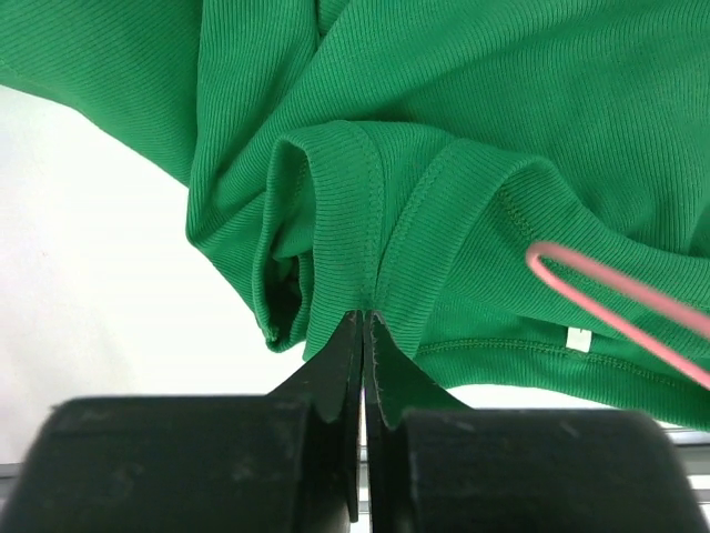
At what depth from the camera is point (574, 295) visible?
0.164 m

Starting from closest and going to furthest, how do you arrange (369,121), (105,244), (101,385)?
(369,121), (105,244), (101,385)

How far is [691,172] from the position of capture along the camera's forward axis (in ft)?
0.521

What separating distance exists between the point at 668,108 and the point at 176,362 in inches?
10.35

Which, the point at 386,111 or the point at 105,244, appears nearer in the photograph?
the point at 386,111

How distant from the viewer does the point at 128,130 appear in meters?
0.176

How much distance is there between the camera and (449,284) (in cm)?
16.8

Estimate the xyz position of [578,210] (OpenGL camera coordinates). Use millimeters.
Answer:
(77, 20, -152)

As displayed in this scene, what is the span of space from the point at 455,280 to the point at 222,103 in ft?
0.371

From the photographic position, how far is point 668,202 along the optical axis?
0.162 metres

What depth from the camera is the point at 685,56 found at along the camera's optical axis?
0.510 ft

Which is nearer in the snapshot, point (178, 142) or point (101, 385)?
point (178, 142)

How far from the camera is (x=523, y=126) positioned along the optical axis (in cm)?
16.7

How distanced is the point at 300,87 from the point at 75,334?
20.2cm

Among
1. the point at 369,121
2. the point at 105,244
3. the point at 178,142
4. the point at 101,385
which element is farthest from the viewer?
the point at 101,385

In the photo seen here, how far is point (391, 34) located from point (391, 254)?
0.076 meters

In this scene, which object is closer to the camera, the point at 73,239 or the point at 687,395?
the point at 687,395

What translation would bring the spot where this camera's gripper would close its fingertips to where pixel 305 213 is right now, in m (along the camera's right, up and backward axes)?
(-0.023, 0.040, -0.023)

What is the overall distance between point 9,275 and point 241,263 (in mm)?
151

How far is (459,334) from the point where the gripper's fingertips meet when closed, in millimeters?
79

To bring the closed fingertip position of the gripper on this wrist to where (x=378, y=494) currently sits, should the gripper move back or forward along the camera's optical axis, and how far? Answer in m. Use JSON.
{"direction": "back", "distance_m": 0.088}

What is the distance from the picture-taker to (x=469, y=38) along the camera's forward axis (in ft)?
0.470

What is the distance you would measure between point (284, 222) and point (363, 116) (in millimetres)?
51

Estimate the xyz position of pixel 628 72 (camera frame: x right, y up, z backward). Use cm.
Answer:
(9.9, 7.2, -15.8)

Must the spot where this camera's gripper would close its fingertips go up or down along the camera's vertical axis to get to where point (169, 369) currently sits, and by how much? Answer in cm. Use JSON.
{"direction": "down", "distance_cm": 4.0}

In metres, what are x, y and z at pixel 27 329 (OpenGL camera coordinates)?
(-0.198, -0.037, -0.254)

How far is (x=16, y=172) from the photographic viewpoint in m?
0.226
